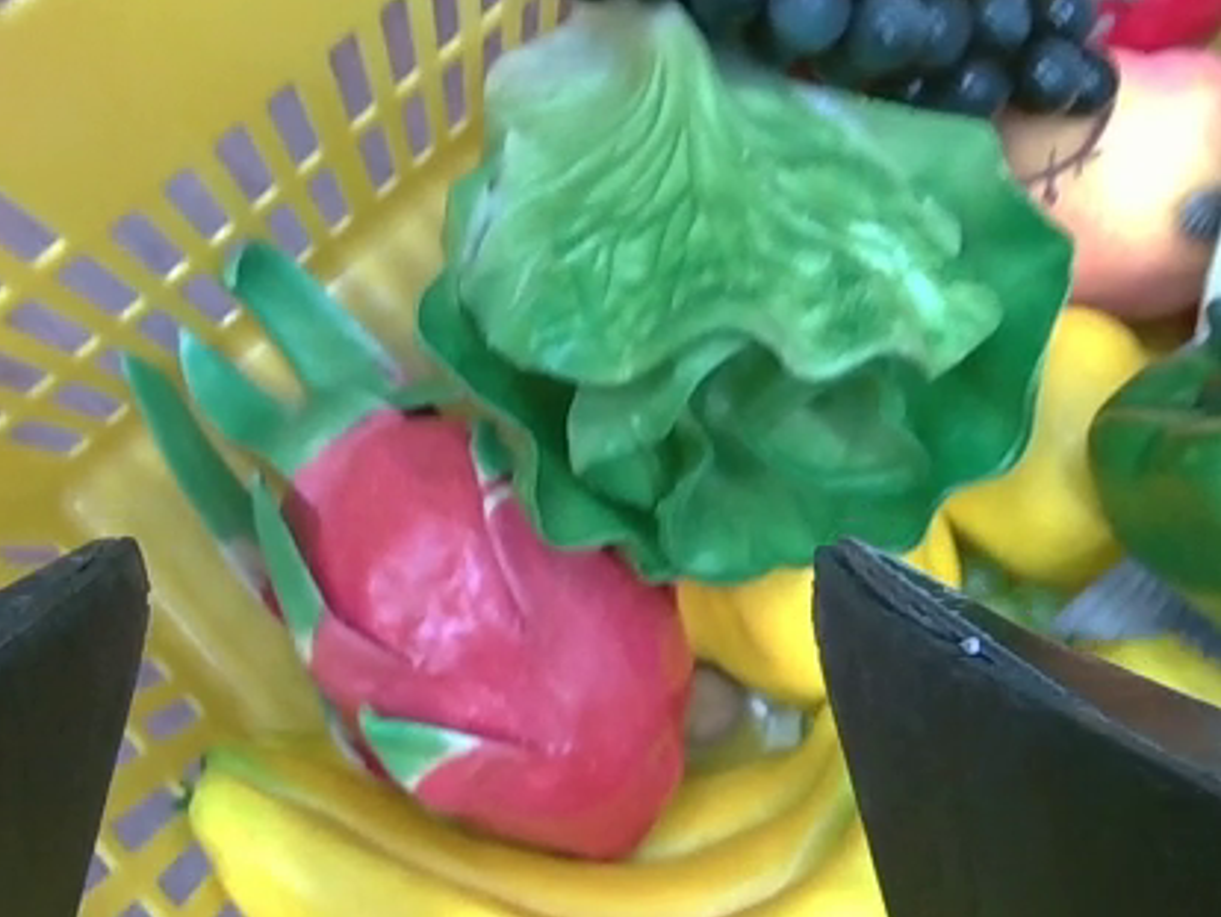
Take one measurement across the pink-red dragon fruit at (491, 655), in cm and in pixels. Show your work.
True size ≈ 17.0 cm
Opposite edges: (190, 391), (662, 805)
Size in pixels = √((662 − 190)² + (805 − 391)²) = 628 px
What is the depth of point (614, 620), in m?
0.266
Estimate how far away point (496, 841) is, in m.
0.275
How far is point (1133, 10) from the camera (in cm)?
30.6
